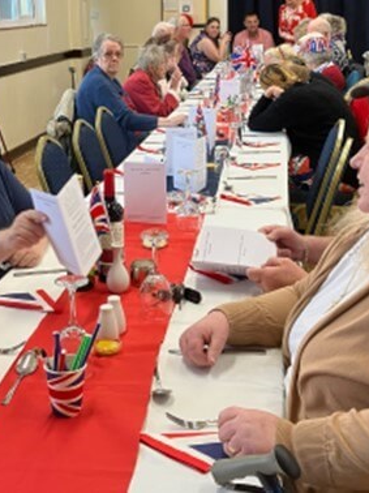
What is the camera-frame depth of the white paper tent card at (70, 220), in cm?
187.7
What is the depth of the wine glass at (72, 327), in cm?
184.2
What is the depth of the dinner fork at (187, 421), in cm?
147.4
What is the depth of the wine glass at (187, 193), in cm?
303.1
